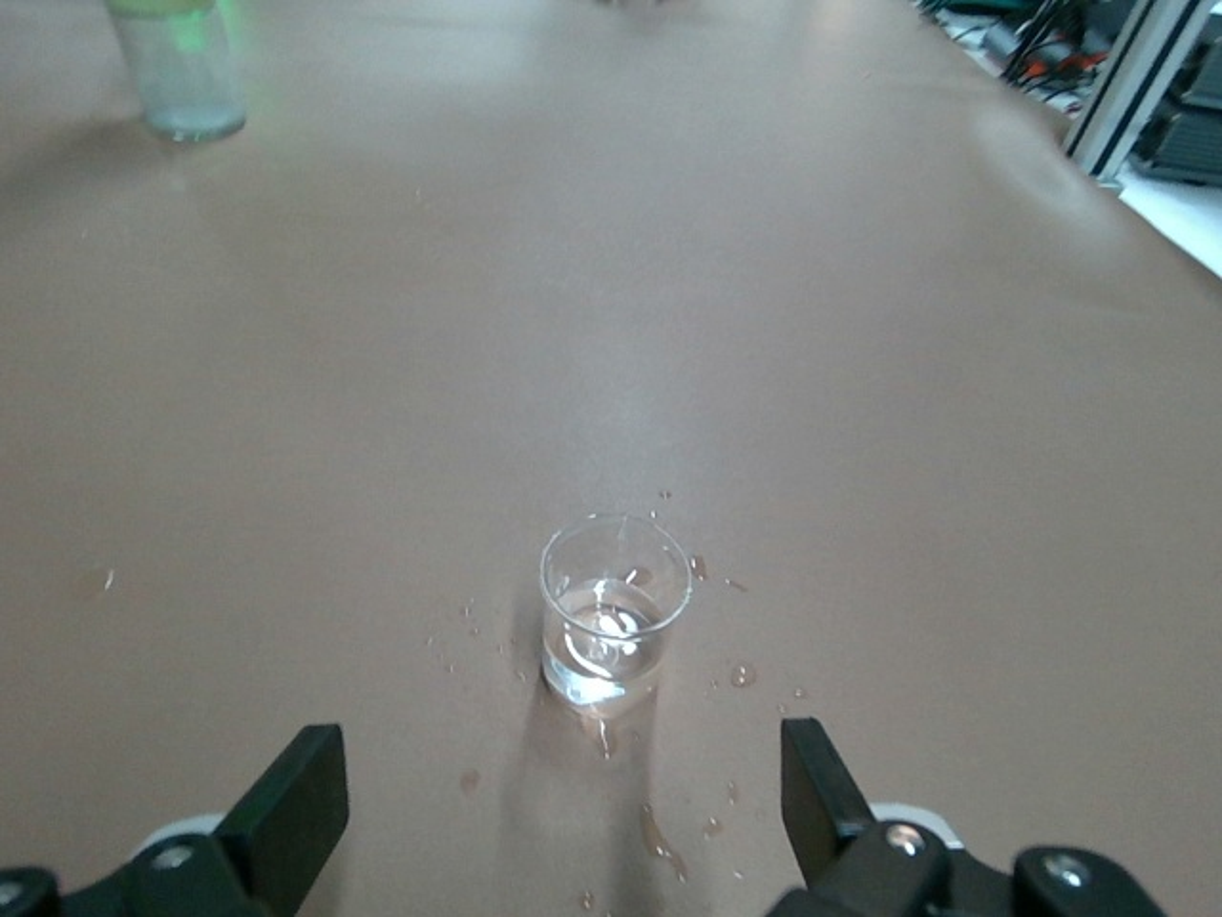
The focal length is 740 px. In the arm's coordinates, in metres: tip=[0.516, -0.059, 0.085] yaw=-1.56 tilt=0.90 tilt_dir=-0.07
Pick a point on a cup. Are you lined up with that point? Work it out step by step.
Cup: at (613, 572)
Where the gripper would land if lowered vertically: (549, 867)
Gap right in the picture ≈ 0.021 m
Gap up in the picture ≈ 0.116 m
Picture right, in the arm's axes = (cos(yaw), sin(yaw)) = (cos(-1.56), sin(-1.56)) = (0.011, -1.000)
Picture up, in the arm's axes = (-sin(yaw), cos(yaw)) = (1.000, 0.011)
Move = gap right * picture right + gap up * picture up = 0.021 * (0.011, -1.000) + 0.116 * (1.000, 0.011) = (0.116, -0.020) m
New position = tip + move = (0.516, -0.059) + (0.116, -0.020) = (0.632, -0.079) m
Length of the move = sqrt(0.116^2 + (-0.020)^2) = 0.118 m
Lined up (within 0.02 m)? 0.118 >= 0.02, so no
